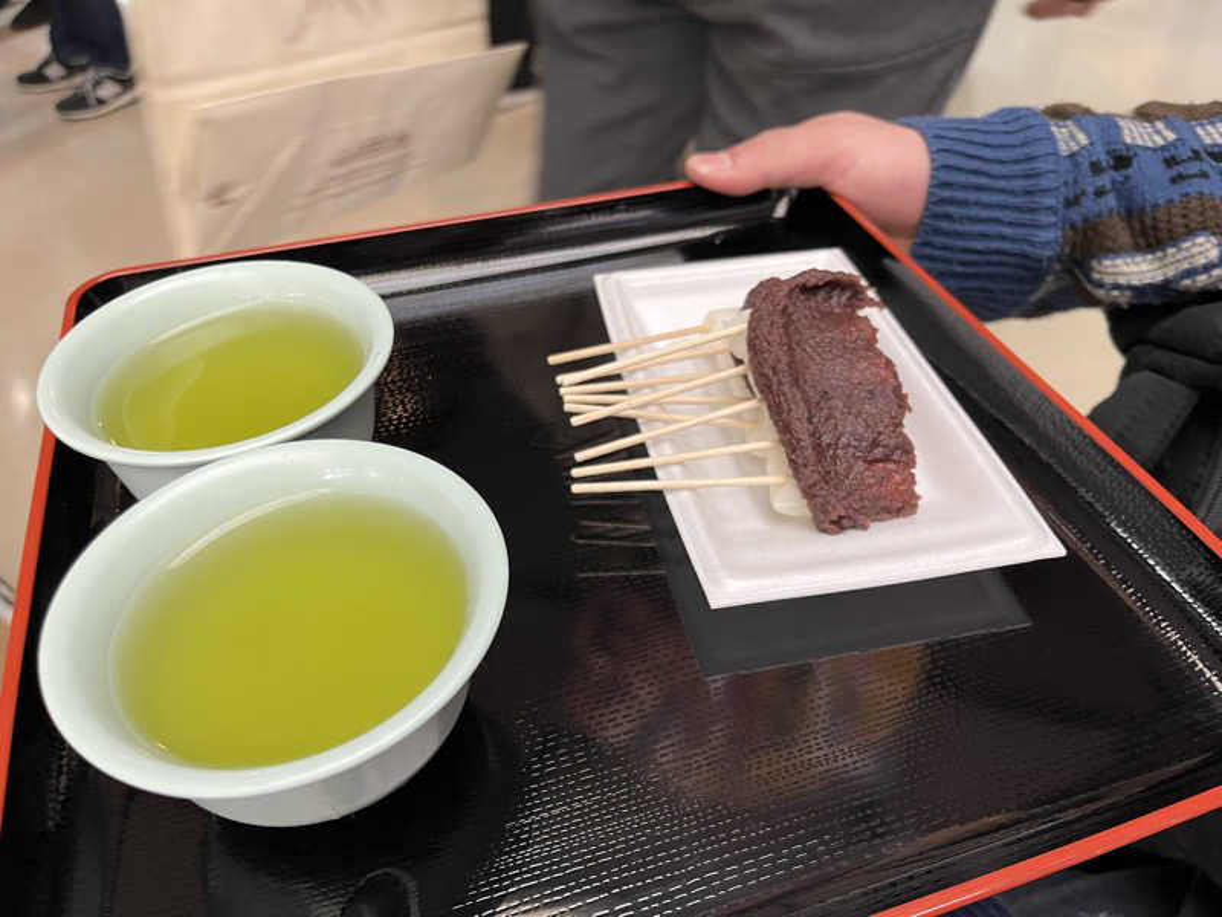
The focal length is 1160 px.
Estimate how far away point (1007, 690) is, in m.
0.28
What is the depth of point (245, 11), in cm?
34.6
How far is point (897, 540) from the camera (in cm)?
31.2
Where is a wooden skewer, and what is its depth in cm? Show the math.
Location: (677, 485)
Edges: (568, 488), (788, 479)
Span in pixels = √((788 - 568)² + (488 - 479)²) = 220 px
True span ≈ 6.0 cm
Depth = focal length × true span / span in pixels = 1160 × 6.0 / 220 = 31.6 cm
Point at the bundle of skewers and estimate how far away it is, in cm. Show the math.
Location: (764, 399)
Edges: (556, 384), (901, 414)
Span in pixels = √((901 - 556)² + (414 - 384)²) = 346 px
True span ≈ 9.8 cm
Depth = focal length × true span / span in pixels = 1160 × 9.8 / 346 = 32.9 cm
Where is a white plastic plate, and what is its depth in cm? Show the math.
Location: (793, 547)
Edges: (596, 286), (1050, 557)
Span in pixels = √((1050 - 596)² + (557 - 286)²) = 529 px
True span ≈ 14.4 cm
Depth = focal length × true span / span in pixels = 1160 × 14.4 / 529 = 31.6 cm
